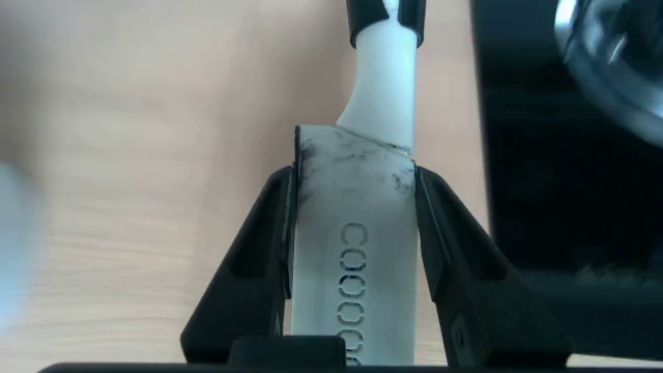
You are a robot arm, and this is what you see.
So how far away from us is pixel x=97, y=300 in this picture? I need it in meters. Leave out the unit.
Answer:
0.248
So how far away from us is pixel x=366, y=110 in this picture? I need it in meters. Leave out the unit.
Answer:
0.133
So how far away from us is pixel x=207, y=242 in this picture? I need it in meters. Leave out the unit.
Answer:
0.255
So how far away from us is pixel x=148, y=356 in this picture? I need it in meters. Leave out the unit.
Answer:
0.238
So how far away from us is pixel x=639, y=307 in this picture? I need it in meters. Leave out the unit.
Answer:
0.245
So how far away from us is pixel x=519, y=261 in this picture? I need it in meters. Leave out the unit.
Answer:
0.255
